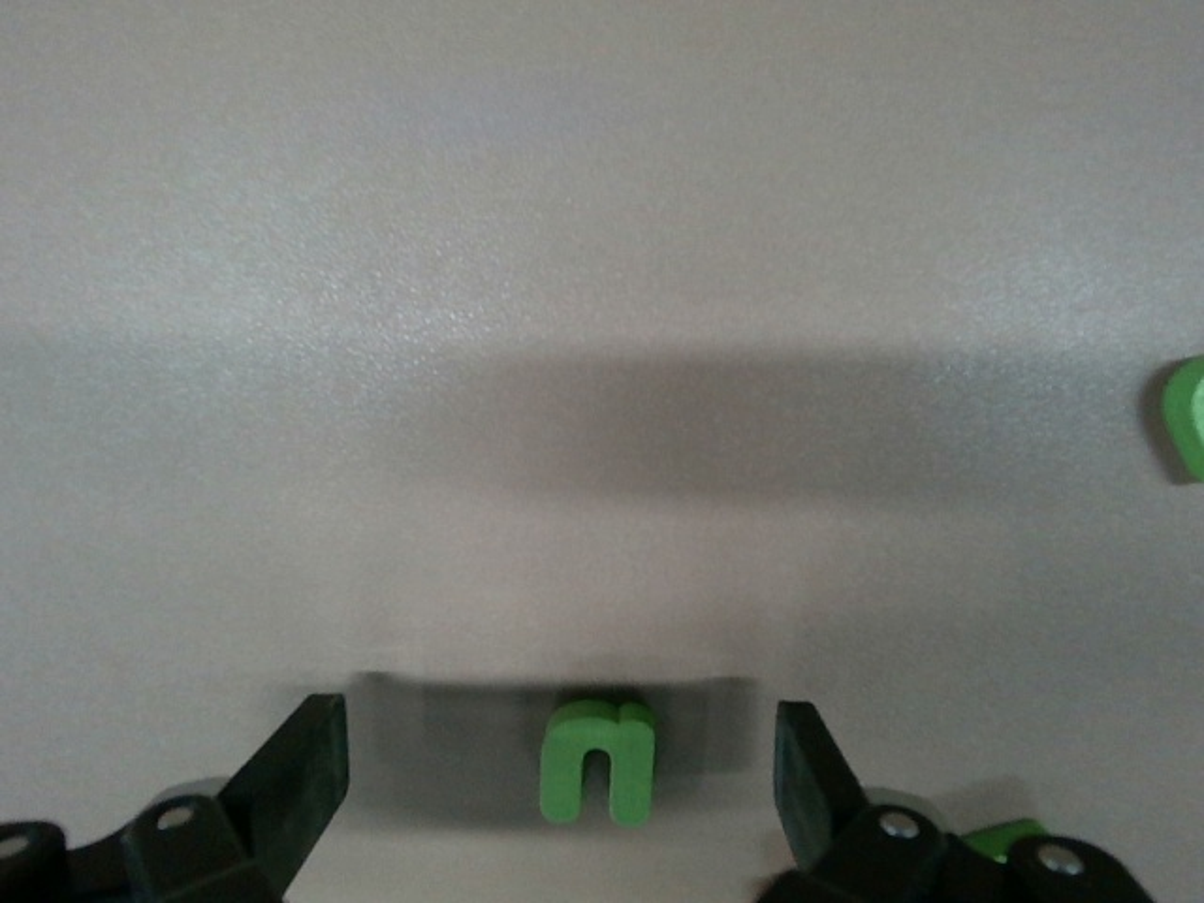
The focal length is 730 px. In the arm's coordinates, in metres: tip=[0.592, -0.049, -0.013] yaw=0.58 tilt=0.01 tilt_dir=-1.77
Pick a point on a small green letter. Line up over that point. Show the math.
Small green letter: at (621, 732)
Where the gripper would land: (562, 735)
Offset right in the image ≈ 0.014 m
Offset up in the image ≈ 0.006 m
Image right, in the arm's axes = (cos(yaw), sin(yaw)) = (cos(0.58), sin(0.58)) = (0.836, 0.548)
Image up, in the arm's axes = (-sin(yaw), cos(yaw)) = (-0.548, 0.836)
Move = offset right · image right + offset up · image up = 0.014 · (0.836, 0.548) + 0.006 · (-0.548, 0.836) = (0.008, 0.013) m
Goal = tip + move = (0.592, -0.049) + (0.008, 0.013) = (0.600, -0.036) m
Distance to move = √(0.008² + 0.013²) = 0.015 m
Lined up before the move (within 0.02 m)? 0.015 < 0.02, so yes
